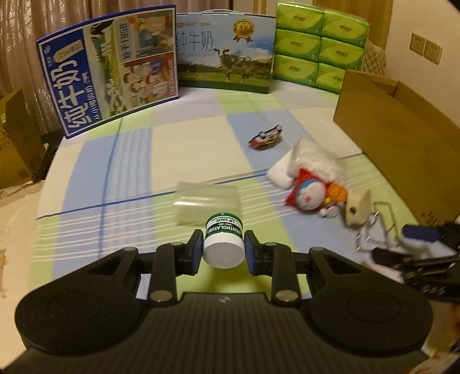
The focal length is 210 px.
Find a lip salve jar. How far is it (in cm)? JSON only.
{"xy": [223, 244], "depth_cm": 13.2}
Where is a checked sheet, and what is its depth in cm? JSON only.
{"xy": [184, 135], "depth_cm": 36.8}
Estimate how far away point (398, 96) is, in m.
0.39
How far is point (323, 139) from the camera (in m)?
0.37
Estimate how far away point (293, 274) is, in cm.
7.3
